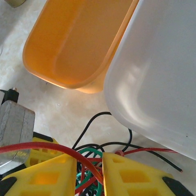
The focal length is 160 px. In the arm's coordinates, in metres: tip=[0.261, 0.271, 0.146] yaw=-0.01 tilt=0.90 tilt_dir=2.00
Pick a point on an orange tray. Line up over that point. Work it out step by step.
Orange tray: at (76, 45)
Spot straight below the gripper: (89, 160)
Gap right in the image ≈ -0.090 m
Gap up in the image ≈ 0.197 m
Image right, in the arm's axes = (cos(yaw), sin(yaw)) = (cos(-0.01), sin(-0.01)) = (1.000, -0.010)
Image up, in the arm's axes = (-sin(yaw), cos(yaw)) = (0.010, 1.000)
Move = gap right × image right + gap up × image up = -0.090 × (1.000, -0.010) + 0.197 × (0.010, 1.000) = (-0.088, 0.198) m
Goal = tip + move = (0.261, 0.271) + (-0.088, 0.198) = (0.173, 0.469) m
Length of the move = √((-0.088)² + 0.198²) = 0.217 m
Already lined up (within 0.02 m)? 0.217 ≥ 0.02, so no
